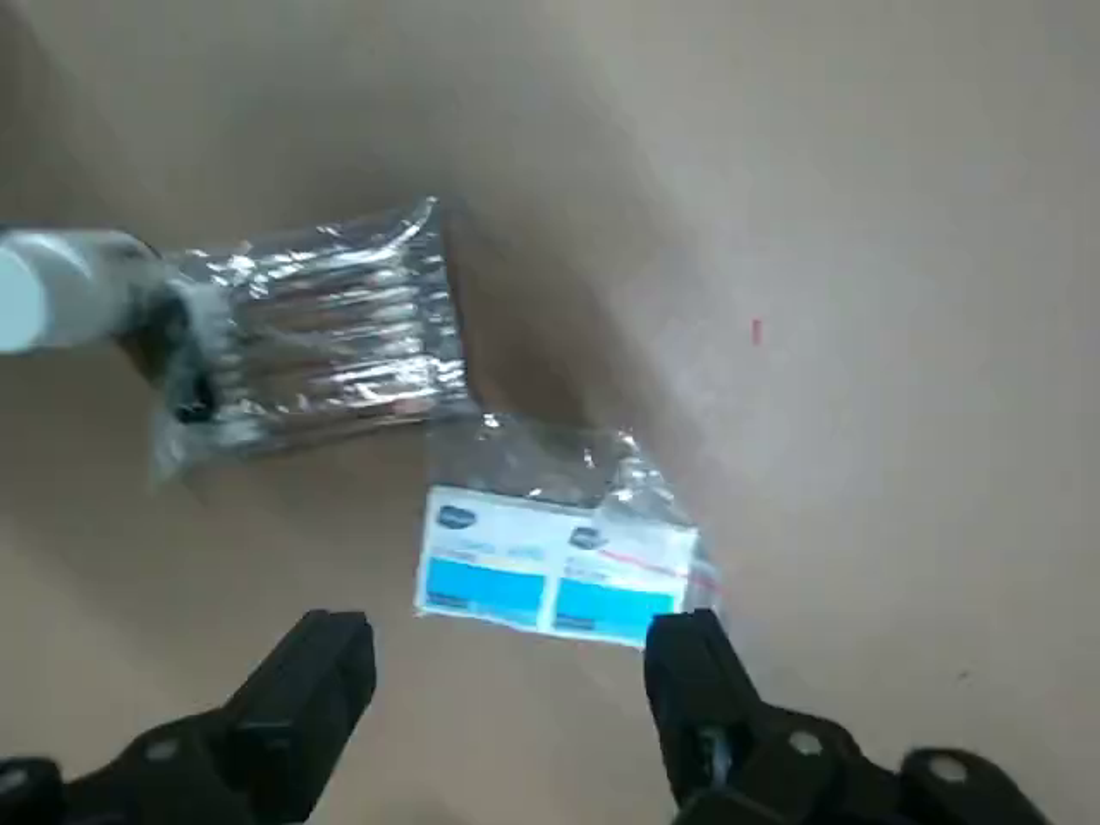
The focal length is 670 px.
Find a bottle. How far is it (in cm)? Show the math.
Location: (78, 287)
Endpoints: (83, 231), (83, 342)
Size in pixels = 342 − 231 = 111 px
True size ≈ 3.3 cm
Distance from the camera = focal length × true size ÷ size in pixels = 670 × 3.3 ÷ 111 = 19.9 cm
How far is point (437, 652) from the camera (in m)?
0.259
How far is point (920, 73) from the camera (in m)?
0.206
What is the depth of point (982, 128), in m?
0.210
